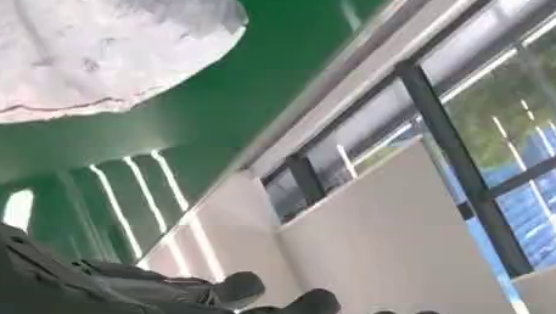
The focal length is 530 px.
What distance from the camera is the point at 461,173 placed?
3145 millimetres

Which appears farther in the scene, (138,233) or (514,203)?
(514,203)

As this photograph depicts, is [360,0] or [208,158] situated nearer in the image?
[360,0]

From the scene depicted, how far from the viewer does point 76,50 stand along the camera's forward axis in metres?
0.42

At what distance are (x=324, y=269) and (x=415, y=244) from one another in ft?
2.77

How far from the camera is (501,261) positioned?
302.0 cm

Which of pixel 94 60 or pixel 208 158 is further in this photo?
pixel 208 158

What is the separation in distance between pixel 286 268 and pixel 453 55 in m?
2.04

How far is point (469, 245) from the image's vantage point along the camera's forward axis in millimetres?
3056

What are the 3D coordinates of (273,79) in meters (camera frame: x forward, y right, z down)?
(1.020, -0.007, -0.146)

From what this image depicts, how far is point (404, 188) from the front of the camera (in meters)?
3.28

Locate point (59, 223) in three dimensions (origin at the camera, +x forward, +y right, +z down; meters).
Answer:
(1.117, -0.451, 0.139)

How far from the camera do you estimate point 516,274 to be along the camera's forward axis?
2945 mm

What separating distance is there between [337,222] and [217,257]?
92.6 cm

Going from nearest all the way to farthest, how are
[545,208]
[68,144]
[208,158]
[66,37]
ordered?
1. [66,37]
2. [68,144]
3. [208,158]
4. [545,208]

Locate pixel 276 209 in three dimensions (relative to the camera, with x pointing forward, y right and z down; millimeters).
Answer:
(4450, -2, 452)

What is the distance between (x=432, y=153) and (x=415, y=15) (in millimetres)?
851

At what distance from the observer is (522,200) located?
296.2 cm

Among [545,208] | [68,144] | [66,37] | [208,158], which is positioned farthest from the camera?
[545,208]

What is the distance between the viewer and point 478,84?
9.964 feet

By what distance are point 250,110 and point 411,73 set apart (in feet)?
7.77

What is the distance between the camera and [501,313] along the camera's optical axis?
2984 mm

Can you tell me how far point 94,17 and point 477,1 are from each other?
2.86 meters
